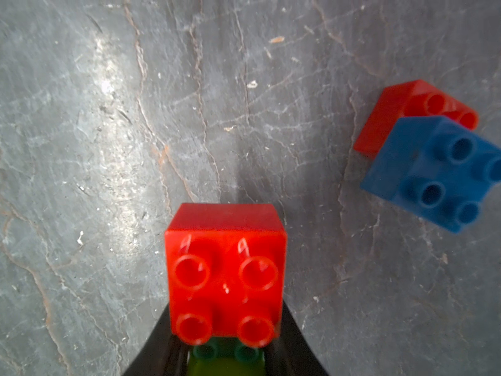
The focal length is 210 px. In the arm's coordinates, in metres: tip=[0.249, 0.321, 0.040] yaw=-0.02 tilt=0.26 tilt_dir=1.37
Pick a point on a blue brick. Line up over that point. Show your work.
Blue brick: at (435, 170)
Spot straight below the gripper: (224, 303)
Gap right in the image: about 0.075 m
Gap up in the image: about 0.058 m
Image right, in the arm's axes = (cos(yaw), sin(yaw)) = (cos(-0.02), sin(-0.02)) = (1.000, -0.020)
Image up, in the arm's axes = (-sin(yaw), cos(yaw)) = (0.020, 1.000)
Move = gap right * image right + gap up * image up = 0.075 * (1.000, -0.020) + 0.058 * (0.020, 1.000) = (0.076, 0.057) m
New position = tip + move = (0.249, 0.321) + (0.076, 0.057) = (0.325, 0.378) m
Length of the move = sqrt(0.076^2 + 0.057^2) = 0.095 m
Lined up before the move (within 0.02 m)? 0.095 >= 0.02, so no
